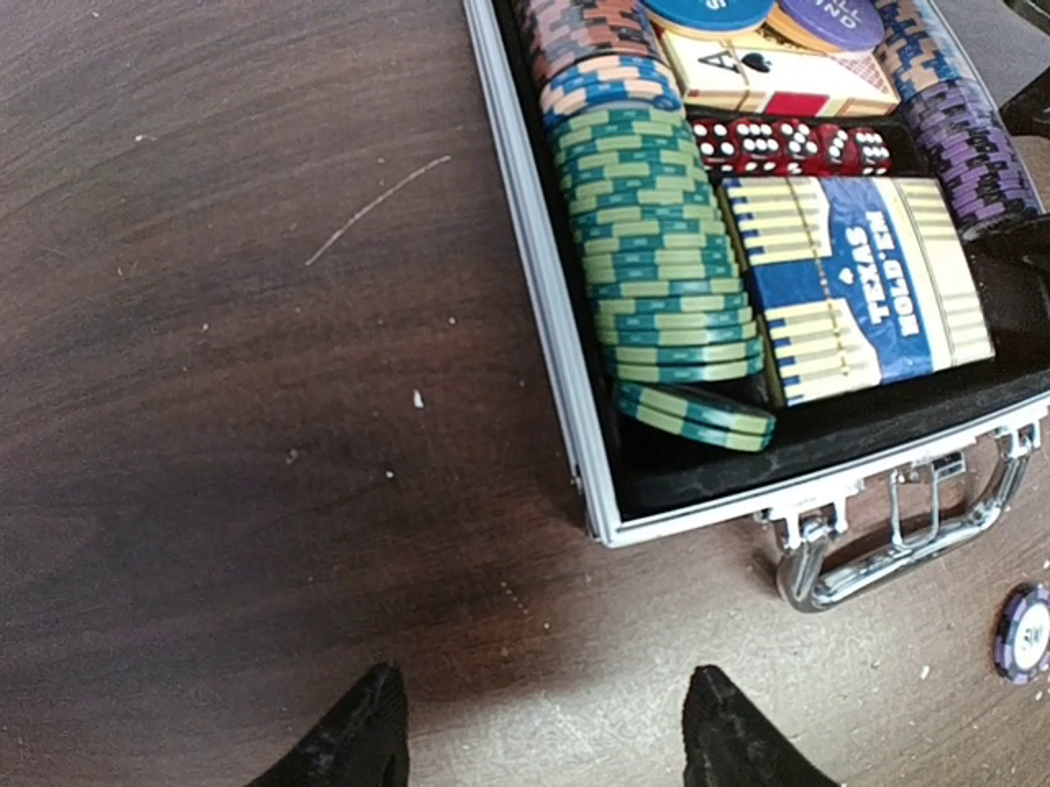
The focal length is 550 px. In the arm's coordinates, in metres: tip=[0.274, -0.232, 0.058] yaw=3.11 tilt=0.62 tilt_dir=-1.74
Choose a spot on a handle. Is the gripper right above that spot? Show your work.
Handle: at (811, 591)
Going straight down, the gripper lands at: (526, 638)
Offset right in the image ≈ 0.077 m
Offset up in the image ≈ 0.011 m
Image right, in the arm's axes = (cos(yaw), sin(yaw)) = (cos(3.11), sin(3.11)) = (-1.000, 0.032)
Image up, in the arm's axes = (-sin(yaw), cos(yaw)) = (-0.032, -1.000)
Move = offset right · image right + offset up · image up = 0.077 · (-1.000, 0.032) + 0.011 · (-0.032, -1.000) = (-0.077, -0.009) m
Target = tip + move = (0.274, -0.232) + (-0.077, -0.009) = (0.197, -0.241) m
Length of the move = √((-0.077)² + (-0.009)²) = 0.078 m
Lined up (within 0.02 m)? 0.078 ≥ 0.02, so no
